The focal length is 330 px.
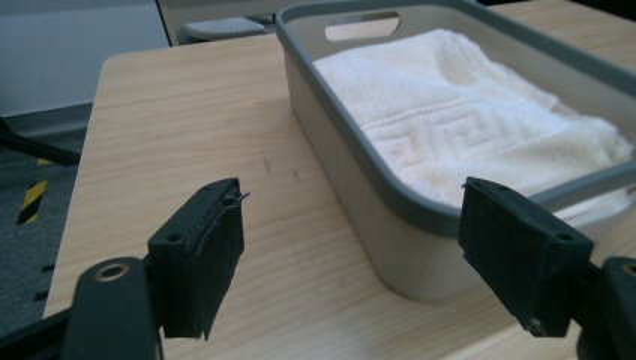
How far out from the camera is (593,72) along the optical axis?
0.222 m

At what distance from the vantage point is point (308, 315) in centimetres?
18.3

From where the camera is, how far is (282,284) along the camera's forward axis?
0.644ft

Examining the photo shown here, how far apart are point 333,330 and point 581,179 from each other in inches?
5.49

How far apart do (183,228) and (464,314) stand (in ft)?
0.562

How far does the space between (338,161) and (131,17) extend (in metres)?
1.286

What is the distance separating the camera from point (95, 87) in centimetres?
123.8

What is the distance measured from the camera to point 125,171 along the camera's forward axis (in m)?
0.267

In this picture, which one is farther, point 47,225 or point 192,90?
point 47,225

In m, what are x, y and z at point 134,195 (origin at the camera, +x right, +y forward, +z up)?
(-0.141, 0.248, -0.012)

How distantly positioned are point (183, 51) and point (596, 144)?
0.449 m

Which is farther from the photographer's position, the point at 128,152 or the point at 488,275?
the point at 128,152

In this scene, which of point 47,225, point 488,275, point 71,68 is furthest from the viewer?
point 71,68

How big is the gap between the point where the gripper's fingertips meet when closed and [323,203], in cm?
12.9

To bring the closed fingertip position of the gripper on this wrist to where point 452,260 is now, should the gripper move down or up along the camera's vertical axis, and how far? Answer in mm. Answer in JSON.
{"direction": "down", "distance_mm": 30}

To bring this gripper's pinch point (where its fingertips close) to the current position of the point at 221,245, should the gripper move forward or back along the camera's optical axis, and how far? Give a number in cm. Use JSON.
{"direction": "back", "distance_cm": 3.2}

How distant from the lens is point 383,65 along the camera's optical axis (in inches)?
10.92

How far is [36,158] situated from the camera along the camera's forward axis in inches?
42.71

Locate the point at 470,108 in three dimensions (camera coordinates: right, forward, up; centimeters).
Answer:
(10.3, 22.0, 4.9)

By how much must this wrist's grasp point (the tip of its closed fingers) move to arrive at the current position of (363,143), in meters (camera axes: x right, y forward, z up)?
(0.011, 0.035, 0.024)

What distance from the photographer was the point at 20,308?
2.399ft

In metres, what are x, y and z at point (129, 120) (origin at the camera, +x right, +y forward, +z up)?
(-0.186, 0.319, 0.059)

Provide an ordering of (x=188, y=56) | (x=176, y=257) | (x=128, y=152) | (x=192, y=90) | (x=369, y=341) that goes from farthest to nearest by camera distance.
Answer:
(x=188, y=56) → (x=192, y=90) → (x=128, y=152) → (x=369, y=341) → (x=176, y=257)

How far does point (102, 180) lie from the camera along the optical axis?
26.0 centimetres

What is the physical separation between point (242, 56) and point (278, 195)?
25.8cm

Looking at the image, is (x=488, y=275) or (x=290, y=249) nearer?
(x=488, y=275)

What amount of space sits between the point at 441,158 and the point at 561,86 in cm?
12.5
